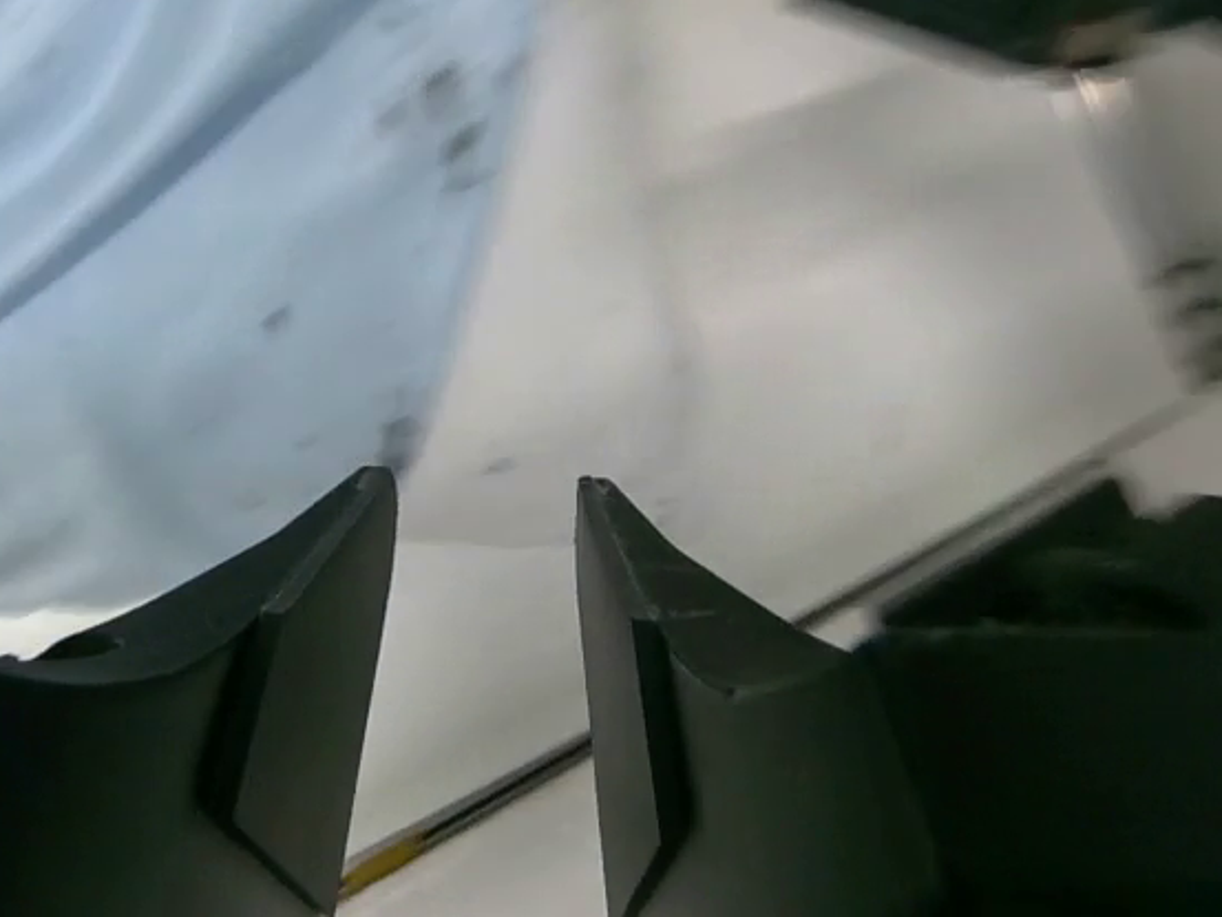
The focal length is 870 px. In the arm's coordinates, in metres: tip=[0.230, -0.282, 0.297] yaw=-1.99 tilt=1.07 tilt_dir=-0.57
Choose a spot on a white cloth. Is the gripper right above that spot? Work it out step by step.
White cloth: pixel (266, 219)
Spot straight below the gripper: (347, 519)
Error right in the image ≈ -0.044 m
Error up in the image ≈ 0.141 m
Image right, in the arm's axes = (cos(yaw), sin(yaw)) = (cos(-1.99), sin(-1.99)) = (-0.407, -0.913)
Image up, in the arm's axes = (-sin(yaw), cos(yaw)) = (0.913, -0.407)
Move = error right × image right + error up × image up = -0.044 × (-0.407, -0.913) + 0.141 × (0.913, -0.407) = (0.147, -0.017) m
Target = tip + move = (0.230, -0.282) + (0.147, -0.017) = (0.377, -0.299) m
Length of the move = √(0.147² + (-0.017)²) = 0.148 m
Lined up (within 0.02 m)? 0.148 ≥ 0.02, so no
